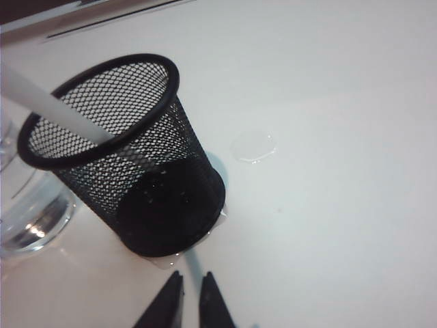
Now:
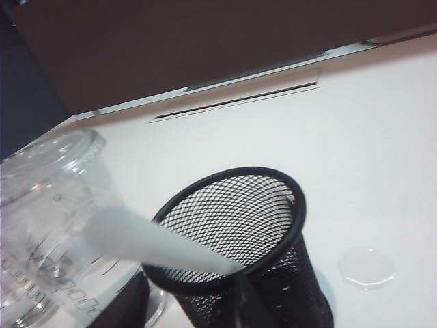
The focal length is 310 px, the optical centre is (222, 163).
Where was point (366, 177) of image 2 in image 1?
[259, 74]
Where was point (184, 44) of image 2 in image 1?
out of view
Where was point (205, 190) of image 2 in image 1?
[89, 83]
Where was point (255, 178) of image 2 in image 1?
[136, 67]
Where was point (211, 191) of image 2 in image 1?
[95, 83]
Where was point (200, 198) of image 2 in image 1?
[84, 91]
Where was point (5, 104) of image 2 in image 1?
out of view
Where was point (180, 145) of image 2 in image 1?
[78, 63]
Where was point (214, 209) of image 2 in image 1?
[101, 102]
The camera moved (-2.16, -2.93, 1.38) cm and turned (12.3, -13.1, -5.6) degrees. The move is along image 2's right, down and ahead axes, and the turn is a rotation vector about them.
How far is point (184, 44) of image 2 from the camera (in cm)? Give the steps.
In image 1: out of view, so can't triangulate
Estimated depth ~ 73.9 cm
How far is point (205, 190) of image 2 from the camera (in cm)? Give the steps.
In image 1: (89, 83)
Lens distortion: small
Without the rotation = (89, 83) rotated by (-12.3, 13.1, 5.6) degrees = (174, 146)
Parallax in y = 146 - 190 = -44 px
Pixels from centre = 146 - 163 = -17 px
Depth = (focal length * move down - pixels from centre * move ahead) / parallax = (310 * (-2.93) - (-17) * 1.38) / (-44) = (-908.3 - (-23.46)) / (-44) = -884.84 / (-44) = 20.1 cm
